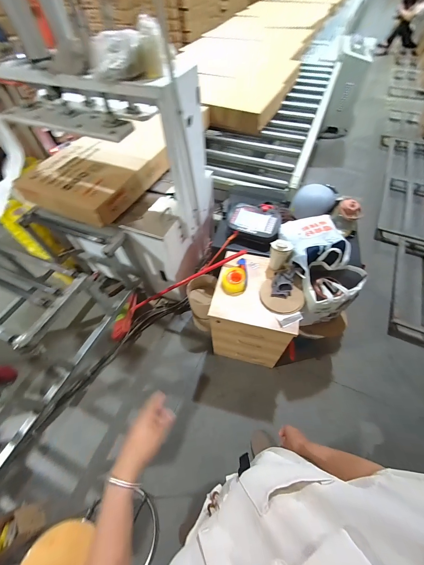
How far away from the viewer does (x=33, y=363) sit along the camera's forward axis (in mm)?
1465

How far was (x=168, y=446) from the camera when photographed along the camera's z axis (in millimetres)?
1223

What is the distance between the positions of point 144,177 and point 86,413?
4.479 ft

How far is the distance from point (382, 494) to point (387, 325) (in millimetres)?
1787

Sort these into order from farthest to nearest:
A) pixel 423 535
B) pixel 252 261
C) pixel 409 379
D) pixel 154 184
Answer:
pixel 409 379 > pixel 154 184 > pixel 252 261 > pixel 423 535

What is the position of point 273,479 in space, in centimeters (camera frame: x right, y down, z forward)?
(6.9, 22.3, 25.2)

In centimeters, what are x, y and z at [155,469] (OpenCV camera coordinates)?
(-29.2, 97.2, 116.5)

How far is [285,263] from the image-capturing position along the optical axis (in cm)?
113.5

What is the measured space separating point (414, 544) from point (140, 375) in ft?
5.044

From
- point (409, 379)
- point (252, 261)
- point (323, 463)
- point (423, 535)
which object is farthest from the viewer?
point (409, 379)

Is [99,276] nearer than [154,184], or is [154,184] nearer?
[154,184]

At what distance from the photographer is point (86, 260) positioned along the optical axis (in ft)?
5.381

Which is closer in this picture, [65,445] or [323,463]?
[323,463]

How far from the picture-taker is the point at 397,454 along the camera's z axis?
117.7cm

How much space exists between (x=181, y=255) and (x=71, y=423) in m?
1.132

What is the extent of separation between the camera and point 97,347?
1.470m

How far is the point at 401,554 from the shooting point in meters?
0.169

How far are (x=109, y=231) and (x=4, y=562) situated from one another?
154.0 centimetres

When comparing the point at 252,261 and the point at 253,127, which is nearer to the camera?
the point at 252,261

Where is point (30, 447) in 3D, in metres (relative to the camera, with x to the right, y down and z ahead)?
(-0.992, 0.903, 1.240)

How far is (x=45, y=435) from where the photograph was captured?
50.12 inches

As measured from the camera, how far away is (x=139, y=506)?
3.531 ft

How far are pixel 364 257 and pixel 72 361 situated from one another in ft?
7.758
